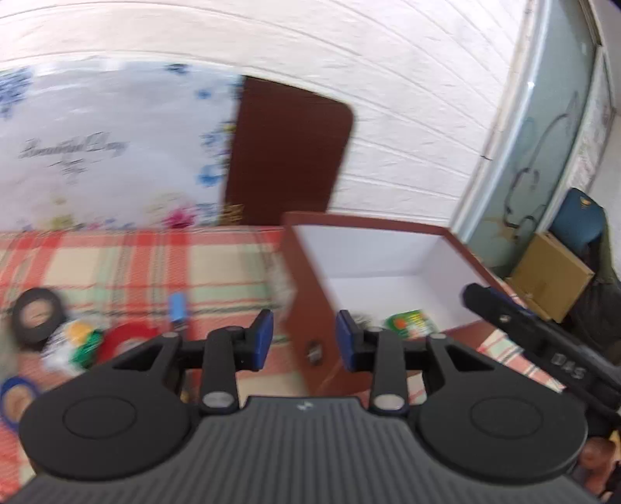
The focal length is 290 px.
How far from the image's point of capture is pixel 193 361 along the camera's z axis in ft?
0.29

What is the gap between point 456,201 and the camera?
2.470 feet

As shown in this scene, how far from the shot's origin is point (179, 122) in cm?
34.5

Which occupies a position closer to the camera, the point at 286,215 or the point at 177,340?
the point at 177,340

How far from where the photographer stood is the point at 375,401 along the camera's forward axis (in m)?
0.06

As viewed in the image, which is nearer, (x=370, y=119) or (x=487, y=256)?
(x=370, y=119)

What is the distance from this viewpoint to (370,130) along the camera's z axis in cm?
50.7

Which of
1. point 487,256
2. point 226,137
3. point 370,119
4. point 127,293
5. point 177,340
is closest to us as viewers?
point 177,340

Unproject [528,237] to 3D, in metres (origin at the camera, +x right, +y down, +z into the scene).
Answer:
(1.201, -0.064, 1.202)

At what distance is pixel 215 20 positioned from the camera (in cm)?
29.3

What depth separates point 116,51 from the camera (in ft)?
0.84

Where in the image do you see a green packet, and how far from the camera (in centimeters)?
(412, 322), 34.8 centimeters

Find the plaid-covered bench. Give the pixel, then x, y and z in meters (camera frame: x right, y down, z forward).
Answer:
[116,259], at (-0.241, 0.013, 0.318)

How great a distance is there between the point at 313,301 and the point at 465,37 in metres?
0.66

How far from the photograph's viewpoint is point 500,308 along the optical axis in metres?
0.15

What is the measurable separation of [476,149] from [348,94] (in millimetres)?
457

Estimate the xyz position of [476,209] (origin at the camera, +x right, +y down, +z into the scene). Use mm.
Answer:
(531, -123, 766)

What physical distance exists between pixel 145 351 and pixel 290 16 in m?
0.46

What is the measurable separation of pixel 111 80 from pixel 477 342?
0.60 metres
